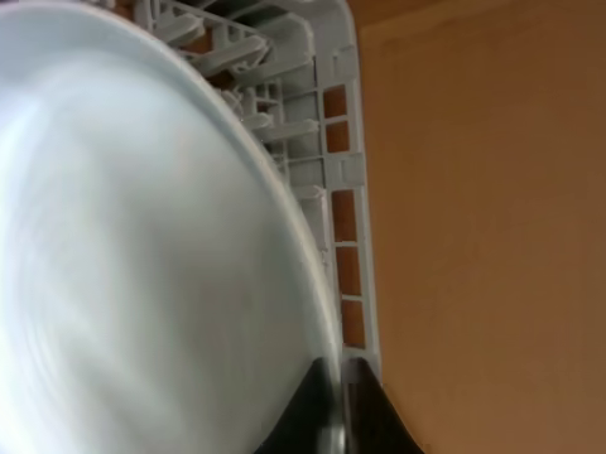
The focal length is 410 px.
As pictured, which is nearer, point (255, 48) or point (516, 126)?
point (255, 48)

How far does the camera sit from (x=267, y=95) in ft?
1.27

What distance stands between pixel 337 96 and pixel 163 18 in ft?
0.50

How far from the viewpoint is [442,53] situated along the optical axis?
45.6cm

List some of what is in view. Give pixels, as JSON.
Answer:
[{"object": "pale blue plate", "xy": [115, 252]}]

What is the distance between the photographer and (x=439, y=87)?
1.510 feet

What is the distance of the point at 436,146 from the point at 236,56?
0.25 metres

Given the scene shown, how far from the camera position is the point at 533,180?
40.9 cm

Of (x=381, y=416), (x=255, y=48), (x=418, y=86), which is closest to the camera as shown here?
(x=381, y=416)

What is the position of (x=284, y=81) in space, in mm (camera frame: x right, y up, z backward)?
(-17, 138, -389)

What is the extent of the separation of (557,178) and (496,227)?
0.08 m

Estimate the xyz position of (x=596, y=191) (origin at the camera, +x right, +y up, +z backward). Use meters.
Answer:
(0.294, 0.036, -0.383)

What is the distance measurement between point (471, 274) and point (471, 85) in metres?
0.21

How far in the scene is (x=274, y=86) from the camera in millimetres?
390

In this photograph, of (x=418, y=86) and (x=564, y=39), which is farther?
(x=418, y=86)

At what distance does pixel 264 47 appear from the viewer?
36.5 cm

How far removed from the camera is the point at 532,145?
40.8 cm

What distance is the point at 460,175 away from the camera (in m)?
0.45
